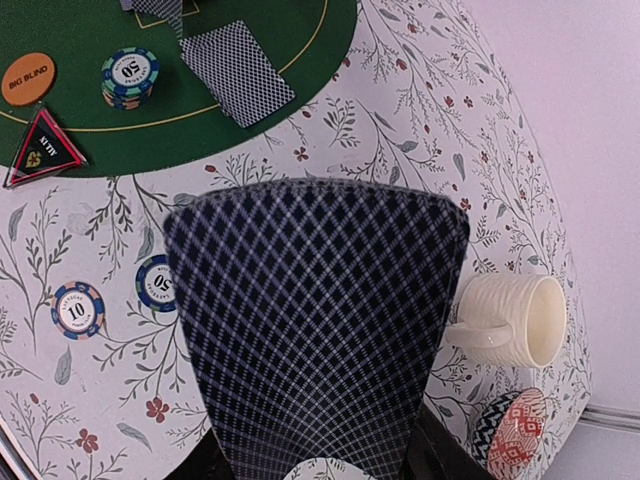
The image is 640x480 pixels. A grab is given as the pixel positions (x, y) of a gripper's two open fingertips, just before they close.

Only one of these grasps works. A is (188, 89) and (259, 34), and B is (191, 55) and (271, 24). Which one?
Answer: A

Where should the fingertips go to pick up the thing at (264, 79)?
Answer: [[188, 93], [273, 56]]

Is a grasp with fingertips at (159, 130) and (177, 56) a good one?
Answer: No

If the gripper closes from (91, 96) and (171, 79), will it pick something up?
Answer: Yes

